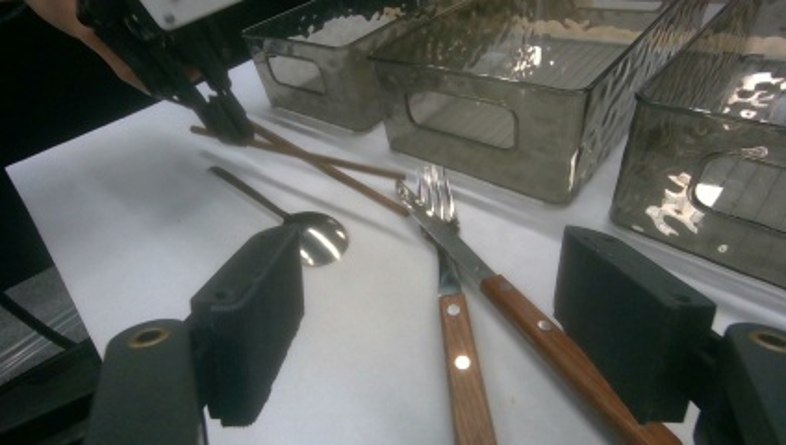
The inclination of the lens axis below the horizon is 42 degrees.
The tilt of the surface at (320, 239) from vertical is 87 degrees.
